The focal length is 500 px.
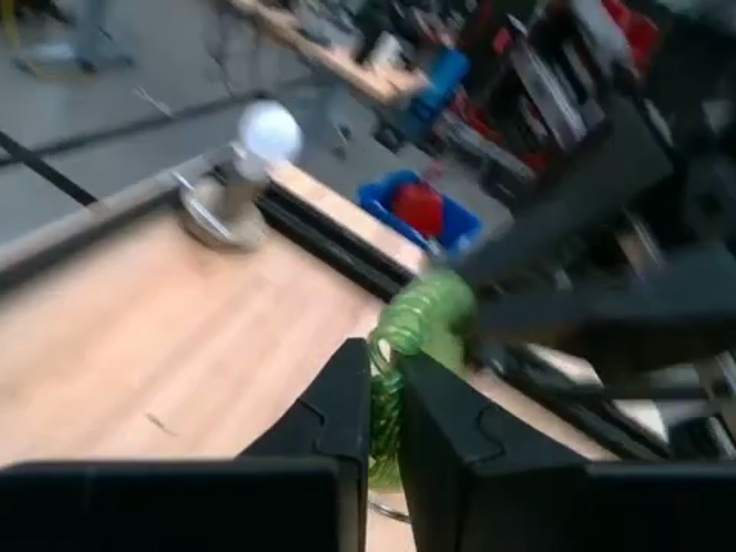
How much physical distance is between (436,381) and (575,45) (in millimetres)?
159

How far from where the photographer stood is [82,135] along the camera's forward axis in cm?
196.5

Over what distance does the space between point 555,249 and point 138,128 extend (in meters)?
2.466

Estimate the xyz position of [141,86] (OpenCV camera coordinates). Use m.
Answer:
(-1.187, -0.993, 2.527)

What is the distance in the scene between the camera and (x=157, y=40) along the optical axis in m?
3.048

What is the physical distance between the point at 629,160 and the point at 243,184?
0.426 m

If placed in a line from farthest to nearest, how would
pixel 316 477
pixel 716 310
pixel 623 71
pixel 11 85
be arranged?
pixel 11 85, pixel 623 71, pixel 716 310, pixel 316 477

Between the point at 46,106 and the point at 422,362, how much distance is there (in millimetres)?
2451

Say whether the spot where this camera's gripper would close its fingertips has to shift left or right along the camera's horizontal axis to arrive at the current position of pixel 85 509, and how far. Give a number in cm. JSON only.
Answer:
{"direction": "left", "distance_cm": 2.3}

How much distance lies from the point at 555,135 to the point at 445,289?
0.301 feet

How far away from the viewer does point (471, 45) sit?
12.208ft

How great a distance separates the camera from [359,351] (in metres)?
0.099

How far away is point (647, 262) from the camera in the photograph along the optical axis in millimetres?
161

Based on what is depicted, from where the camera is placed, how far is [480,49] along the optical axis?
3.698 meters

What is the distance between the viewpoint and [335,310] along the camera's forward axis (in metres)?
0.555

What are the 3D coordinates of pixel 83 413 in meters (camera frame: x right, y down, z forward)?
(-0.196, 0.095, 0.328)

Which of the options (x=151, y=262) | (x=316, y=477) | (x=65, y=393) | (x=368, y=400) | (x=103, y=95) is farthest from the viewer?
(x=103, y=95)

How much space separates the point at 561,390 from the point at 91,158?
1938 mm

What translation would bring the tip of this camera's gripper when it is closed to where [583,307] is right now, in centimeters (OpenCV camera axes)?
(5.5, -1.2, 2.7)

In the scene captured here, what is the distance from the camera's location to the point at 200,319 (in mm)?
445

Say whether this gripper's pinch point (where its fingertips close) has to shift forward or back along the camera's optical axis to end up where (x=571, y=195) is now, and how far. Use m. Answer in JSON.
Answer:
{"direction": "forward", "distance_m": 0.040}

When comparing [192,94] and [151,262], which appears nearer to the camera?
[151,262]

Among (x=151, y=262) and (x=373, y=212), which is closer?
(x=151, y=262)

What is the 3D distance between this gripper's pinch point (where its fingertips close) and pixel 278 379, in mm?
349

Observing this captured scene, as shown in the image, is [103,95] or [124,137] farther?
[103,95]

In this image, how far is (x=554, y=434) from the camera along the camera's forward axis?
0.594 metres

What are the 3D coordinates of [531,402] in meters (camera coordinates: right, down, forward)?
(0.198, 0.155, 0.618)
